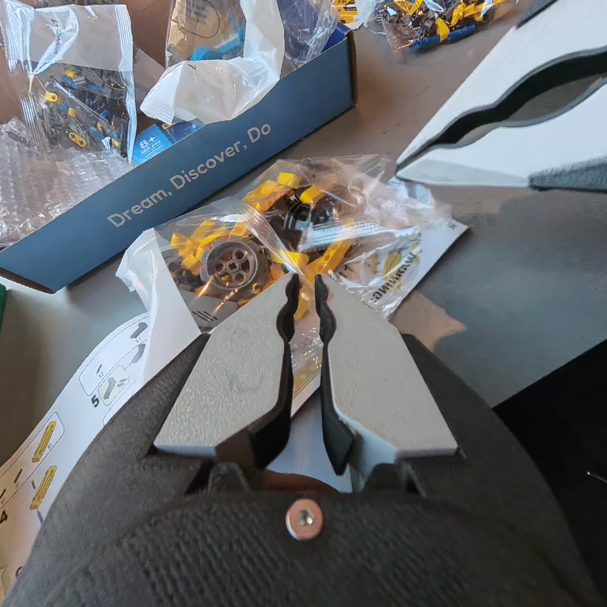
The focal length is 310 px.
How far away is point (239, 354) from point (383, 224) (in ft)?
0.511

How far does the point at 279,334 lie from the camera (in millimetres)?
95

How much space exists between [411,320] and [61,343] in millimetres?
273

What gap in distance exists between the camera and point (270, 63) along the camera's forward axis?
0.627ft

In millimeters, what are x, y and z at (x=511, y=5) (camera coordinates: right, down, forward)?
(186, -265, 273)

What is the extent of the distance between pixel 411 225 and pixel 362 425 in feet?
0.575

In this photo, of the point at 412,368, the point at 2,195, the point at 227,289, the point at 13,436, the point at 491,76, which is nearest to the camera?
the point at 412,368

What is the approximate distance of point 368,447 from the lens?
0.066 meters

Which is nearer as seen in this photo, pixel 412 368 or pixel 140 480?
pixel 140 480

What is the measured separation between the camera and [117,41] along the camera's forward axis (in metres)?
0.283

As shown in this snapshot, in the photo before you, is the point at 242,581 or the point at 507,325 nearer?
the point at 242,581

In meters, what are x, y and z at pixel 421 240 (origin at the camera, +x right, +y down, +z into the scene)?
(0.081, -0.042, 0.208)

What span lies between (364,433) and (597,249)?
0.678ft

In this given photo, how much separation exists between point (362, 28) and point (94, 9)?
9.90 inches

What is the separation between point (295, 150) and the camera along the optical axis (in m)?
0.278

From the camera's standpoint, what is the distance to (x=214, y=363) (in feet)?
0.278

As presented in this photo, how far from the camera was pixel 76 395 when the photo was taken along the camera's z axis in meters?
0.208

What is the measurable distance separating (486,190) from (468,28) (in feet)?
0.590

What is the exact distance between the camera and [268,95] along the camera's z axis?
0.765 ft

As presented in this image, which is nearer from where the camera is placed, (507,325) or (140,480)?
(140,480)

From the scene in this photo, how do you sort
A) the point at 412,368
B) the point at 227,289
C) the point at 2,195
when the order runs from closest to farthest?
the point at 412,368 → the point at 227,289 → the point at 2,195

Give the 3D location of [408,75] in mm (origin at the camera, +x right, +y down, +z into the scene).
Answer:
(96, -207, 280)

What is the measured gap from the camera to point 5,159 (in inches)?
11.39
